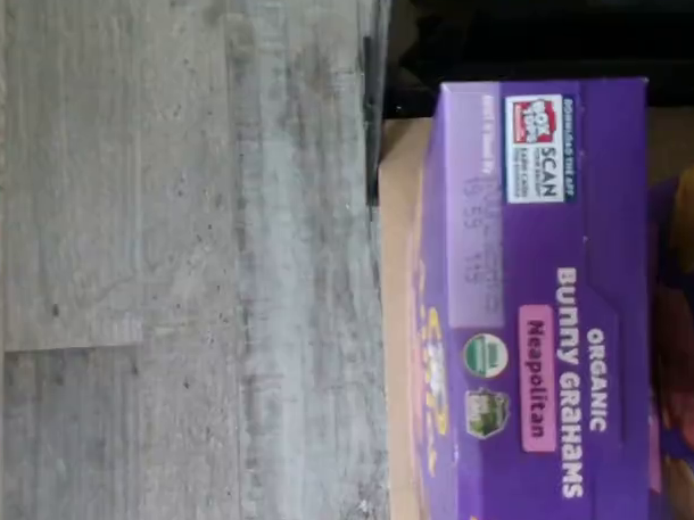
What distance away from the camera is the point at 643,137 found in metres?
0.16

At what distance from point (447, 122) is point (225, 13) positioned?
0.34 meters

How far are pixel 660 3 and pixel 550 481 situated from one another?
0.24 metres

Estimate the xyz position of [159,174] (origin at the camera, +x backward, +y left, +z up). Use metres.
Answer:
(-0.439, 0.119, 0.054)

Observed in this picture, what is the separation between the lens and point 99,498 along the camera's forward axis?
0.41 metres

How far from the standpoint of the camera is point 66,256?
433 mm

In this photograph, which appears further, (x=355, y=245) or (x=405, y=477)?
(x=355, y=245)

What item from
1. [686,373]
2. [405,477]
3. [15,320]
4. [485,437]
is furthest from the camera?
[15,320]

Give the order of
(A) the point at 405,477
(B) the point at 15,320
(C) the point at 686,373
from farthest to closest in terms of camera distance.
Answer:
(B) the point at 15,320, (A) the point at 405,477, (C) the point at 686,373

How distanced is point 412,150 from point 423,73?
0.05 meters

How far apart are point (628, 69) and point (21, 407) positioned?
1.268ft

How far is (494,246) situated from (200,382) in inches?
11.99

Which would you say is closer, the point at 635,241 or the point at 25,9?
the point at 635,241

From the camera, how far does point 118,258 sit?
0.43 m

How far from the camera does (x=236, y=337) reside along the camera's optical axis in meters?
0.43

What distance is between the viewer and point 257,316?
0.43 meters

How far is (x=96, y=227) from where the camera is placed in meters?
0.43

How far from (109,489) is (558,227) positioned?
353mm

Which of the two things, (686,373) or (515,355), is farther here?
(686,373)

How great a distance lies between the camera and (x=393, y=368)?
0.35 meters

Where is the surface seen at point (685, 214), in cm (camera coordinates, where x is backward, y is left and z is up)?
(-23.9, -11.8, 1.6)

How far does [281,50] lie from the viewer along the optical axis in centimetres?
44.9

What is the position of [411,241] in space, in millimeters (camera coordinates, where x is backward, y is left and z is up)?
(-353, -33, 9)
